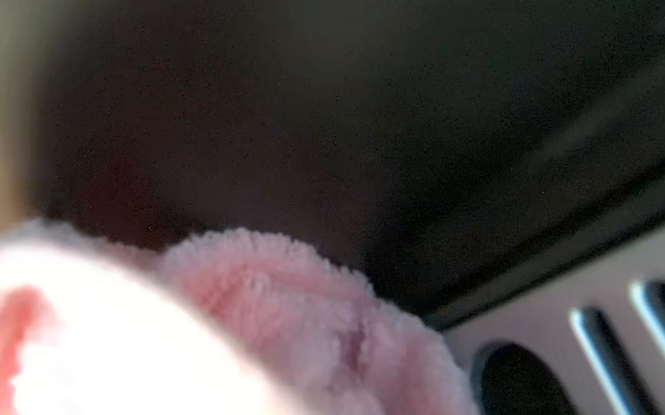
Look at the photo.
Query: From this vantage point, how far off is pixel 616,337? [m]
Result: 0.077
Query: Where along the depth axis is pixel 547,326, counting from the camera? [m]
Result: 0.083
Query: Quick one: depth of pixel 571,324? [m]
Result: 0.080
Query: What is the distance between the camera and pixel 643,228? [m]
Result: 0.074
